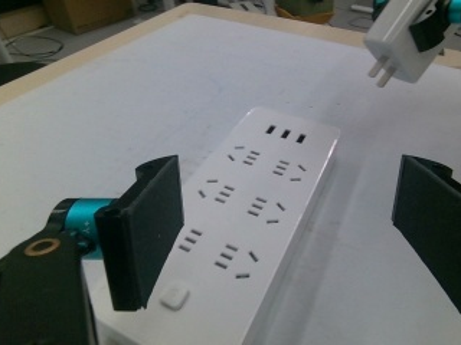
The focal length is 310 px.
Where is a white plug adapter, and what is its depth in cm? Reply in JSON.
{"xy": [404, 62], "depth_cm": 20.3}
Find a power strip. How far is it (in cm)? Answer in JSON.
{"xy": [251, 190], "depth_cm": 22.1}
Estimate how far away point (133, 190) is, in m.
0.081
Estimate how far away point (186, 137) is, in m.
0.319
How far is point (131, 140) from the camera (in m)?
0.312
